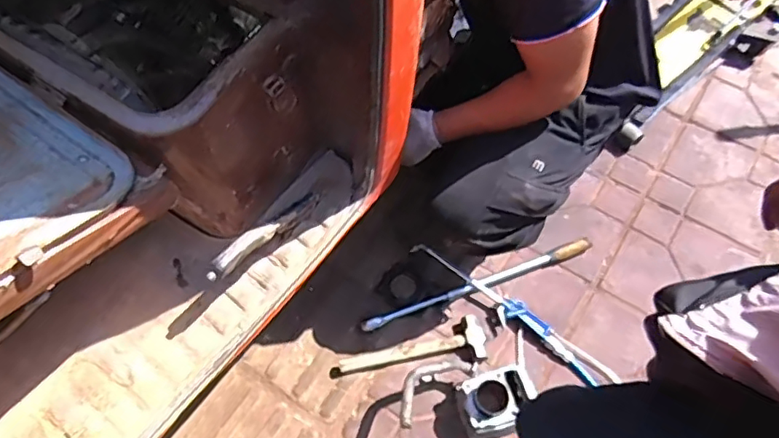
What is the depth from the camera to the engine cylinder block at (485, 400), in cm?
117.6
